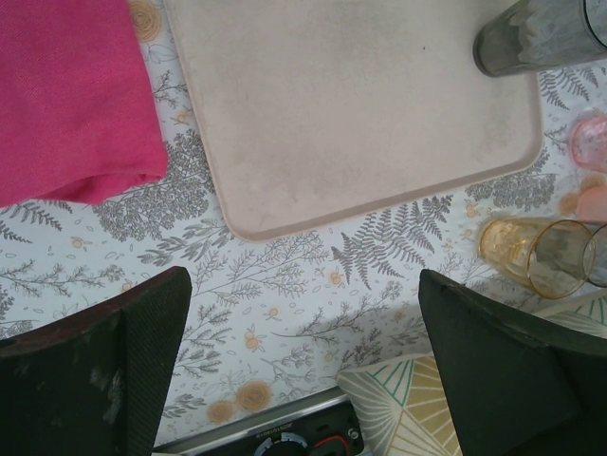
I'd like to know which is nearer the camera: the bright pink folded cloth located at 67,95 or the spot at 572,74. Answer: The bright pink folded cloth located at 67,95.
i need the depth for the flat pale pink-beige rectangular tray located at 350,114
Roughly is fine. Say it as you would aloud. Answer: Thirty-nine centimetres.
Which is the more distant of the spot at 559,418 and the spot at 193,204? Answer: The spot at 193,204.
Work out how far the spot at 352,205 is from the camera's viewpoint. Roughly is fine. Say it as you would aloud. Answer: Forty-one centimetres.
What's the straight distance from the bright pink folded cloth located at 67,95 over to the flat pale pink-beige rectangular tray located at 350,114? Roughly is fine. Say it as you would aloud. Answer: Twenty-six centimetres.
Range to the spot at 248,395? Roughly is fine. Say it as you would aloud. Answer: Forty-three centimetres.
Can you tell how far the spot at 229,259 is from the camera? Roughly is fine. Say it as you would aloud. Answer: Thirty-nine centimetres.
What's the camera depth reading for the spot at 406,138? Roughly is fine. Say it as you would aloud. Answer: Forty-one centimetres.
